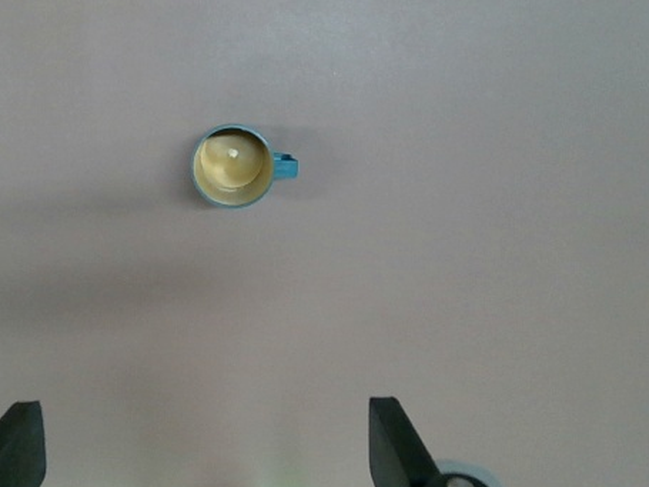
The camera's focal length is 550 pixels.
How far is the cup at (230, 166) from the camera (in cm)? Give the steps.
Real size: about 8.9 cm
Endpoints: (197, 187), (268, 144)
Size in the image = sqrt((268 - 197)^2 + (187 - 144)^2) = 83 px
Depth = focal length * real size / size in the image = 550 * 8.9 / 83 = 59.0 cm
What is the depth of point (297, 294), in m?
0.662
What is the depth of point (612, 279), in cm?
66.2
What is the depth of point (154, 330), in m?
0.669
